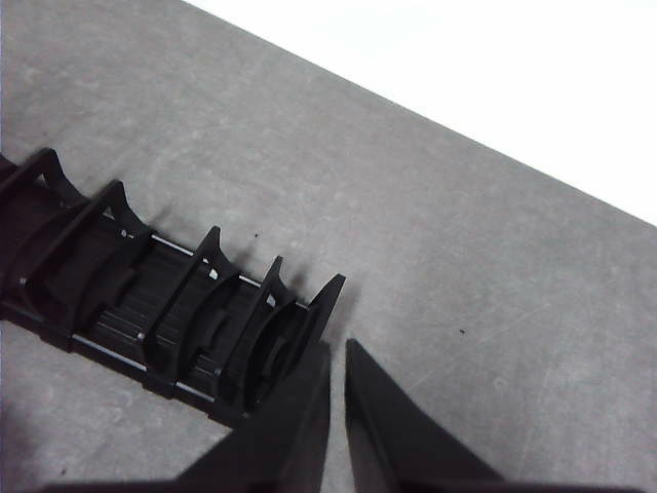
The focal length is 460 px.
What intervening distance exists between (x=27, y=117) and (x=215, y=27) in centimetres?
26.5

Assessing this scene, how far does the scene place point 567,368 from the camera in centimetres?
46.5

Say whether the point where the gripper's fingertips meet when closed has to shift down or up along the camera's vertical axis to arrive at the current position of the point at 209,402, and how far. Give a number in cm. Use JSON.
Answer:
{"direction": "down", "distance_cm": 8.6}

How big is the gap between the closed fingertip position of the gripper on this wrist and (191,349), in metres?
0.265

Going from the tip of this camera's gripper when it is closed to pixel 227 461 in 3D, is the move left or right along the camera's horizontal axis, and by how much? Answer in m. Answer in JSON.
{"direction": "left", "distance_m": 0.018}

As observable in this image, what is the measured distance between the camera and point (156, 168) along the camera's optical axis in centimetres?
46.1

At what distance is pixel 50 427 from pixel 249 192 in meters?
0.262

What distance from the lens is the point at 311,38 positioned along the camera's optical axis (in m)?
0.605

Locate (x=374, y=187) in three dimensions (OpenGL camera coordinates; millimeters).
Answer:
(43, 66, -530)

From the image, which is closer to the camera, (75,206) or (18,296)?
(18,296)

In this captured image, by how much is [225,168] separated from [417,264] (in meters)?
0.225

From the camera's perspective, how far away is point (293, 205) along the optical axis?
0.483 meters

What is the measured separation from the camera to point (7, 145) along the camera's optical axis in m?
0.430

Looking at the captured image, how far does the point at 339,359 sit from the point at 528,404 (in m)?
0.183

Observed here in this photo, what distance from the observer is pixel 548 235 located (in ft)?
1.850

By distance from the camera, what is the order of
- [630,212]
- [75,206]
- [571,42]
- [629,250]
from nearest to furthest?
[75,206], [571,42], [629,250], [630,212]

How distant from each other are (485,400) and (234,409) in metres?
0.226

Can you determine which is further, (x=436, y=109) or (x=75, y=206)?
(x=436, y=109)

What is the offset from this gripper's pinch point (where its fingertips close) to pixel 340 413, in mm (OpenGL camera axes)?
(2, -109, -258)

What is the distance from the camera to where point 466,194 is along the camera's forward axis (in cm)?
56.6

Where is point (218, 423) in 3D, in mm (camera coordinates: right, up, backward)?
(-90, -136, -352)

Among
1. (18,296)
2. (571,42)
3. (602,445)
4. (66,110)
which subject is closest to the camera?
(18,296)

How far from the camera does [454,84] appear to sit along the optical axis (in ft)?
1.929

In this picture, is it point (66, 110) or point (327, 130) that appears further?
point (327, 130)

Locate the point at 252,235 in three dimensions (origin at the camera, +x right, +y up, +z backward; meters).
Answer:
(-0.082, 0.009, -0.450)

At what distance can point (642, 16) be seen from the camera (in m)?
0.474

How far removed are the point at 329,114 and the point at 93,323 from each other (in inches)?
14.13
